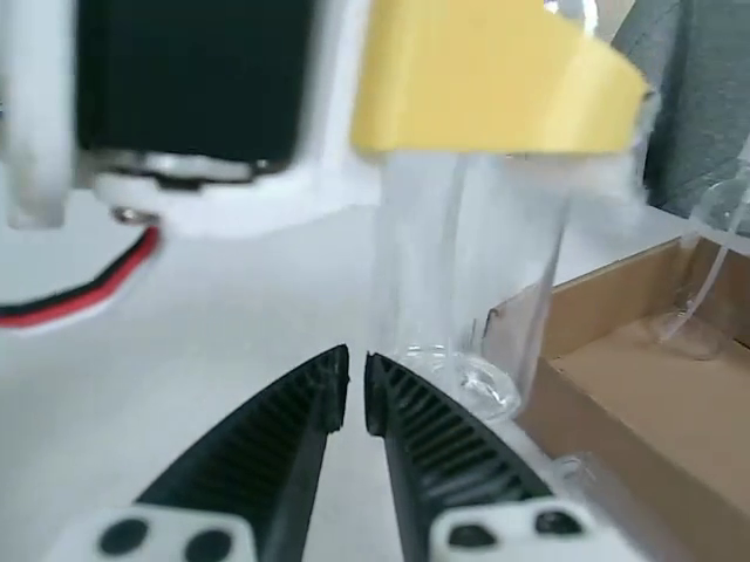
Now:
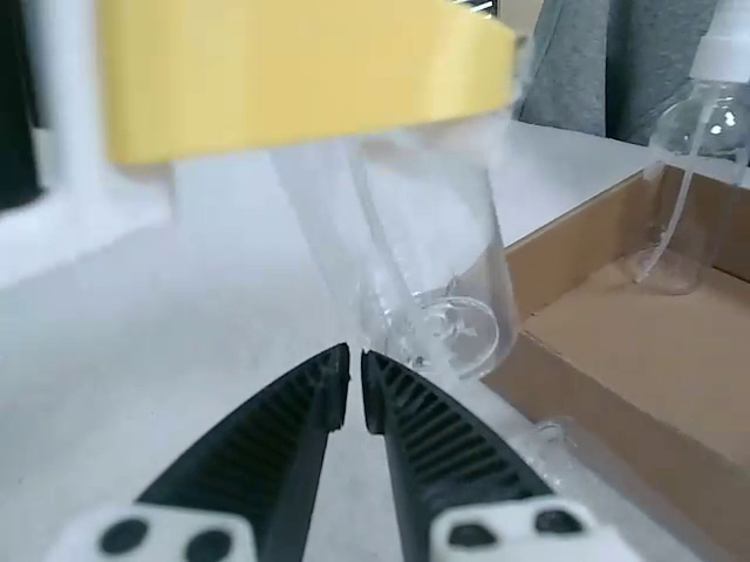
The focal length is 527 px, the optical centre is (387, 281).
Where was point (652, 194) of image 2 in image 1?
[684, 263]
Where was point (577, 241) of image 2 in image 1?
[609, 295]
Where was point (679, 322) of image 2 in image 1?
[698, 385]
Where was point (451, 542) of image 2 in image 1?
on the gripper
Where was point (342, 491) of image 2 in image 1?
[367, 495]
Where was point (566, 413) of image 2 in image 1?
[589, 453]
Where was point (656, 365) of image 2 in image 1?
[674, 422]
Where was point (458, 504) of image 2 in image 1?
on the gripper
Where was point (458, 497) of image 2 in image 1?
on the gripper
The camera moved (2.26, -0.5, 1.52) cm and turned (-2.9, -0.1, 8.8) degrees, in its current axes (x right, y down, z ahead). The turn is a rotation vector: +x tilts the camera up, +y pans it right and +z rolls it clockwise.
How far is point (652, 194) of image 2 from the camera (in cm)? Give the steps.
In image 1: (684, 263)
Lens distortion: small
Corrected for the turn = (684, 263) rotated by (2.9, 0.1, -8.8) degrees = (678, 191)
Shift in x = 678 - 652 = 26 px
Pixels from centre = 678 - 387 = 291 px
Depth = (focal length * move right - pixels from centre * move ahead) / shift = (527 * 2.26 - 291 * 1.52) / 26 = (1191.02 - 442.32) / 26 = 748.7 / 26 = 28.8 cm
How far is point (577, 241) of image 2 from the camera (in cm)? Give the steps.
In image 1: (609, 295)
Lens distortion: small
Corrected for the turn = (609, 295) rotated by (2.9, 0.1, -8.8) degrees = (608, 234)
Shift in x = 608 - 577 = 31 px
Pixels from centre = 608 - 387 = 221 px
Depth = (focal length * move right - pixels from centre * move ahead) / shift = (527 * 2.26 - 221 * 1.52) / 31 = (1191.02 - 335.92) / 31 = 855.1 / 31 = 27.6 cm
